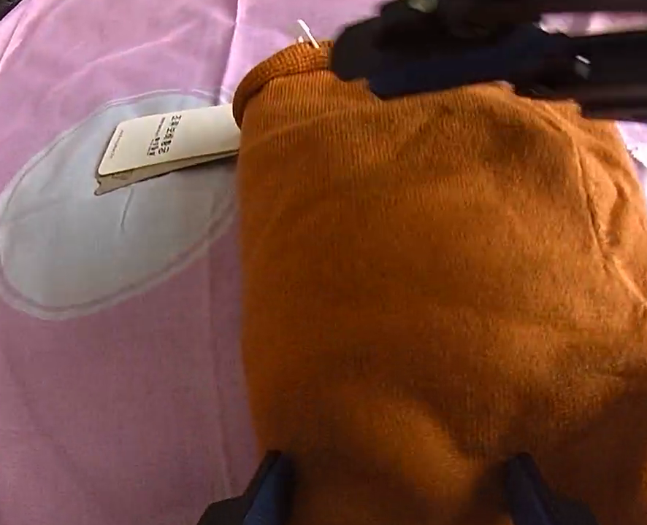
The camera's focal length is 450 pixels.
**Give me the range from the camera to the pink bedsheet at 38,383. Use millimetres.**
146 millimetres.

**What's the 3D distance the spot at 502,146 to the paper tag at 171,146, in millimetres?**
161 millimetres.

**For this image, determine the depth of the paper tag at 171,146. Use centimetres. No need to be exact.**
22 centimetres.

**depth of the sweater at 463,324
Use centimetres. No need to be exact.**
11 centimetres.

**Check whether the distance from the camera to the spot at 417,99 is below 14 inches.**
Yes.

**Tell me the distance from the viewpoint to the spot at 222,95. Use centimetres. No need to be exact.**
25 centimetres.

